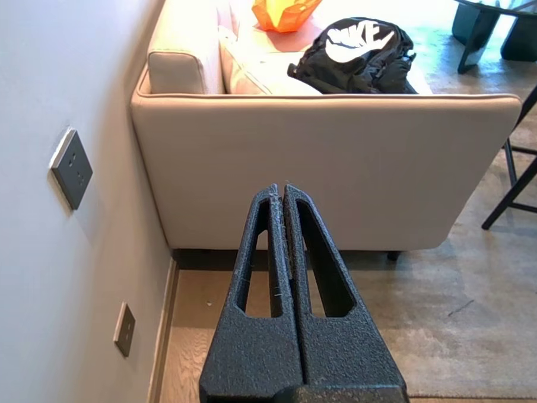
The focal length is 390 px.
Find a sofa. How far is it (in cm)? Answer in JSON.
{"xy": [324, 172], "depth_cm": 93.7}
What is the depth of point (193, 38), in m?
0.80
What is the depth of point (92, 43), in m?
0.63
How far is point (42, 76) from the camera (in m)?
0.48
